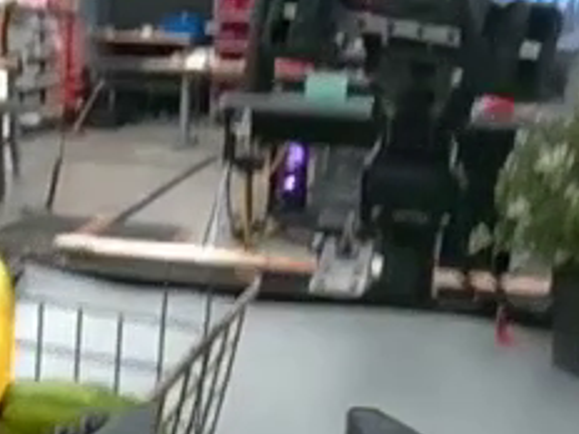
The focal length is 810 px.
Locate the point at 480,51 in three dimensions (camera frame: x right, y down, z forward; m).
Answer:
(0.130, -0.114, 0.602)

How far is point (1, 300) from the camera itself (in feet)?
1.210

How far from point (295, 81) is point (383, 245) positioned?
149 mm

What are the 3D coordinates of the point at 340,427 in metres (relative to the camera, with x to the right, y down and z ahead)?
(0.025, 0.109, 0.415)

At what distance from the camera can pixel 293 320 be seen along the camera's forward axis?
535 mm

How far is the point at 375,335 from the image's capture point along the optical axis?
0.519 m

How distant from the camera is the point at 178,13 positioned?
4695 millimetres

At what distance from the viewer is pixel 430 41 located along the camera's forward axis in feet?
1.951

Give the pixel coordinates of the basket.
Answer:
[123,382]

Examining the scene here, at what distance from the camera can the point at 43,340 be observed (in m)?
0.493

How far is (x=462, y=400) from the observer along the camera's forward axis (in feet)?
1.472

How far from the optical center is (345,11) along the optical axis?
1.938 ft

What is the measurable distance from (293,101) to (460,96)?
4.72 inches
